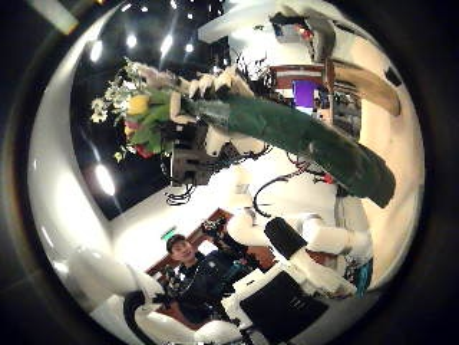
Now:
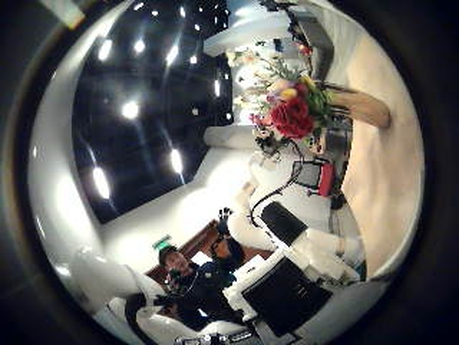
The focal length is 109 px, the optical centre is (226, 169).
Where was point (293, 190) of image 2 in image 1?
[297, 177]
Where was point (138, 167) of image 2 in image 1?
[141, 160]
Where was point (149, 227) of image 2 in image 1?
[156, 219]
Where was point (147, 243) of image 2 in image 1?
[154, 235]
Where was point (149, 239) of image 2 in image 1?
[156, 230]
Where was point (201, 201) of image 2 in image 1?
[206, 190]
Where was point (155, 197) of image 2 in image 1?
[160, 189]
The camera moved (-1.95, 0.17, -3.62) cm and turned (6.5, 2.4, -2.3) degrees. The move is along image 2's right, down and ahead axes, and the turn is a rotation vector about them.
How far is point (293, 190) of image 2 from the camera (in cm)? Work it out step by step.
Match in image 1: (297, 177)
Lens distortion: too large to triangulate
Depth by eye: about 199.4 cm
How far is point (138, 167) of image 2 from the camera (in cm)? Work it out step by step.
Match in image 1: (141, 160)
Lens distortion: too large to triangulate
Depth by eye: about 197.1 cm
